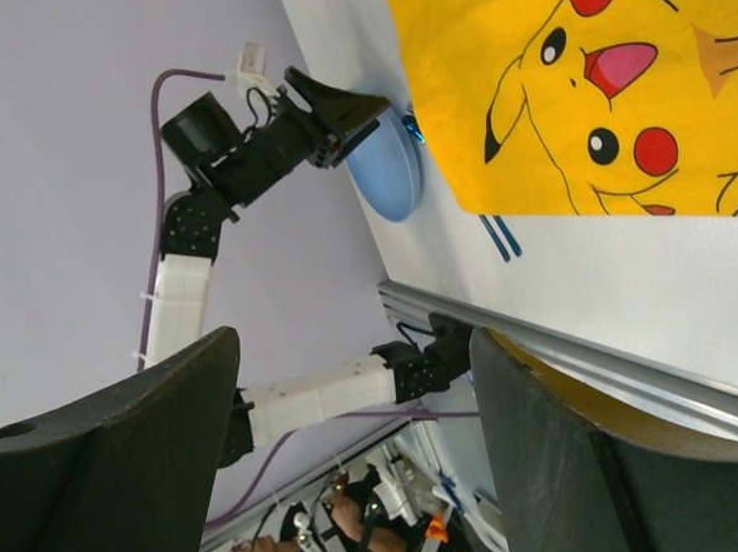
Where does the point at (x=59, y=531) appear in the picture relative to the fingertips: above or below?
below
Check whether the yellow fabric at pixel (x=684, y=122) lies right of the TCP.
yes
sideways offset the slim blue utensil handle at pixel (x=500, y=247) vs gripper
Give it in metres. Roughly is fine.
right by 0.16 m
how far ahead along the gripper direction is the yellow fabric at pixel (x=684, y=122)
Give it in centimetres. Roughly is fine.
19 cm
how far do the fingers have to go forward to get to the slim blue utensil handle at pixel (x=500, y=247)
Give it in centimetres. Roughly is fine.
29 cm
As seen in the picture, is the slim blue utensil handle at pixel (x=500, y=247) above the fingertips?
yes
